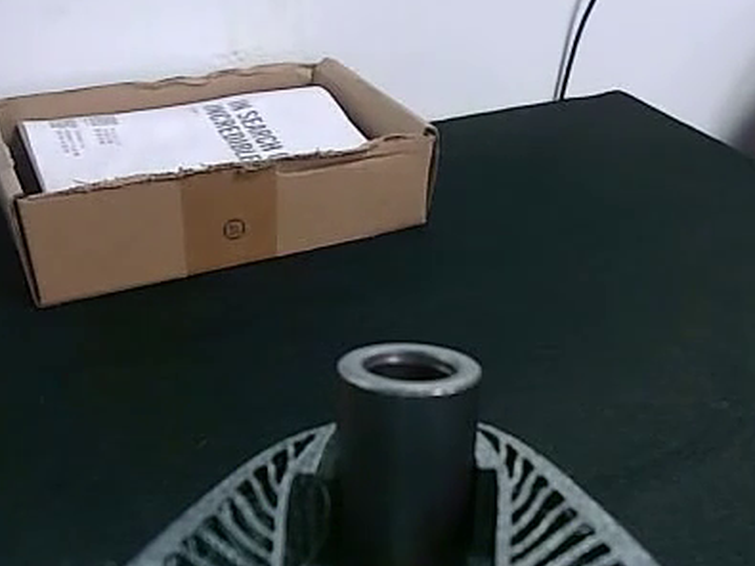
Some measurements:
From end to end, how long is the box at (111,236)?
(A) 108 millimetres
(B) 194 millimetres
B
